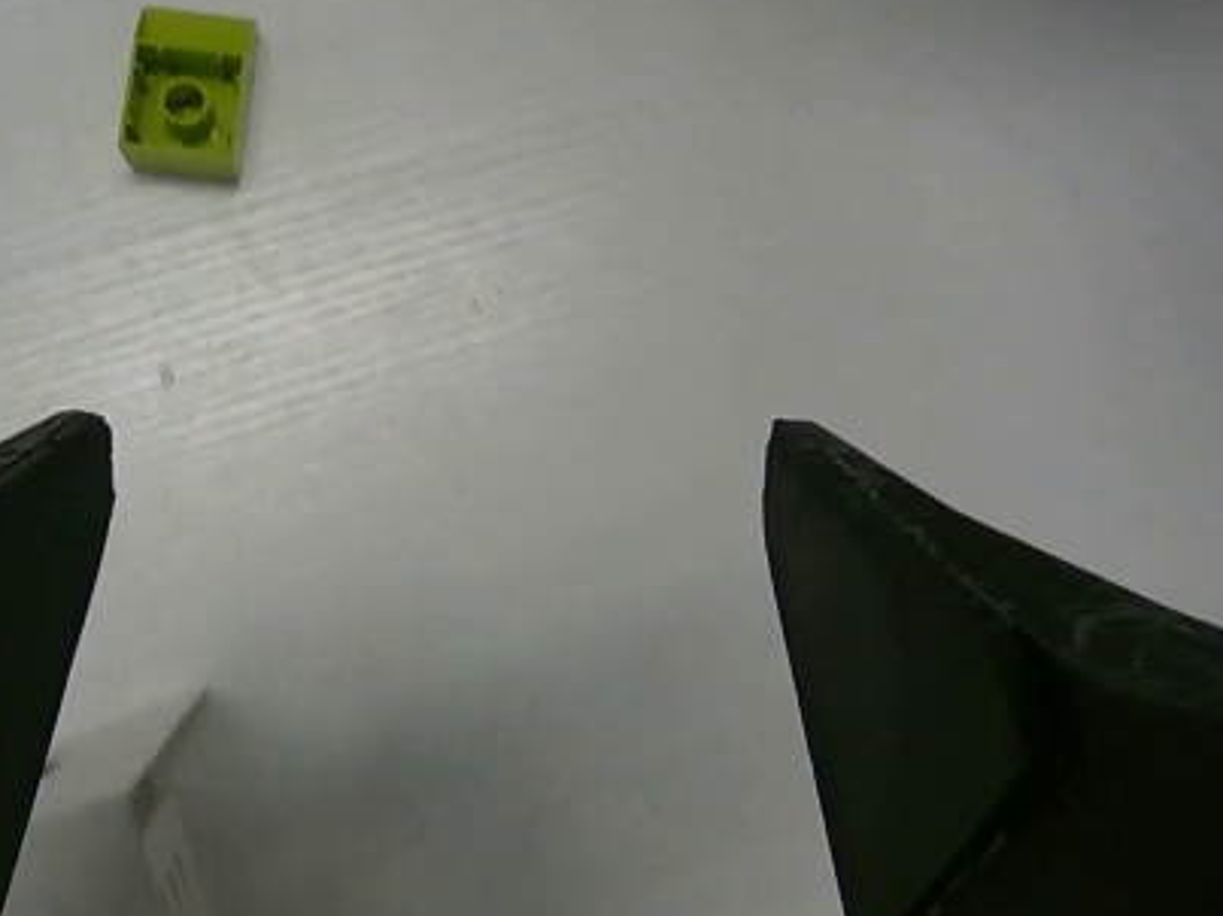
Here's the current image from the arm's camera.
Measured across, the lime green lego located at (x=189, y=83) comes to 3.3 cm.
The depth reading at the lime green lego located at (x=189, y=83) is 33.0 cm.
